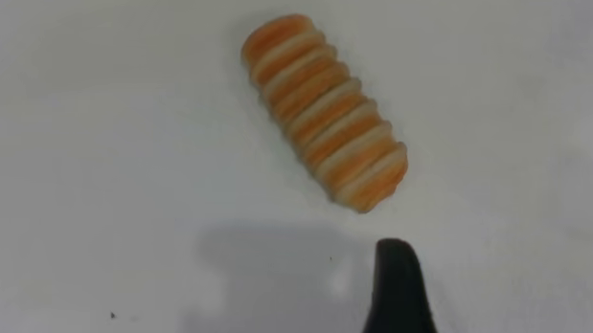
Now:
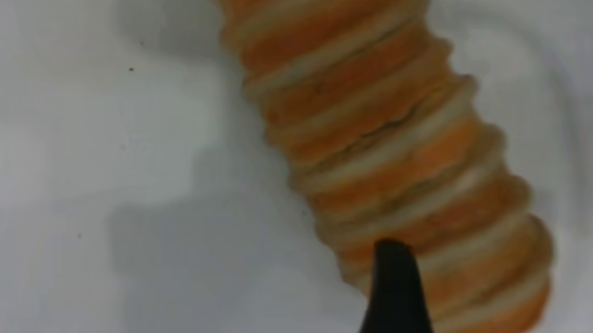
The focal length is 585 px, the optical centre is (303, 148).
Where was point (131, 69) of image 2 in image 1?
[210, 100]
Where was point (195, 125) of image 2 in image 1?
[240, 122]
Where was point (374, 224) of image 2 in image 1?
[319, 138]
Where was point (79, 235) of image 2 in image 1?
[188, 178]
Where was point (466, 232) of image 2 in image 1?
[358, 136]
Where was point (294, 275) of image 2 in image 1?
[293, 192]
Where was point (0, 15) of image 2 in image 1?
[153, 82]
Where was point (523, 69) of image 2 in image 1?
[394, 84]
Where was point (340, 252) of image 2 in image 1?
[308, 158]
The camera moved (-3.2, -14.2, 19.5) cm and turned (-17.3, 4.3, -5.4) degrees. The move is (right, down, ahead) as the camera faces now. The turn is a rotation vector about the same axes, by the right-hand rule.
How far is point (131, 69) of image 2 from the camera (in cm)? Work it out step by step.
In image 1: (210, 100)
Lens distortion: small
Without the rotation = (210, 100) rotated by (17.3, -4.3, 5.4) degrees = (169, -102)
Shift in y = -102 - 69 = -171 px
Pixels from centre = -102 - 148 = -250 px
Depth = (focal length × move down - pixels from centre × move ahead) / shift = (585 × (-14.2) - (-250) × 19.5) / (-171) = (-8307 - (-4875)) / (-171) = -3432 / (-171) = 20.1 cm
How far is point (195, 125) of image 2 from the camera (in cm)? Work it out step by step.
In image 1: (240, 122)
Lens distortion: small
Without the rotation = (240, 122) rotated by (17.3, -4.3, 5.4) degrees = (201, -73)
Shift in y = -73 - 125 = -198 px
Pixels from centre = -73 - 148 = -221 px
Depth = (focal length × move down - pixels from centre × move ahead) / shift = (585 × (-14.2) - (-221) × 19.5) / (-198) = (-8307 - (-4309.5)) / (-198) = -3997.5 / (-198) = 20.2 cm
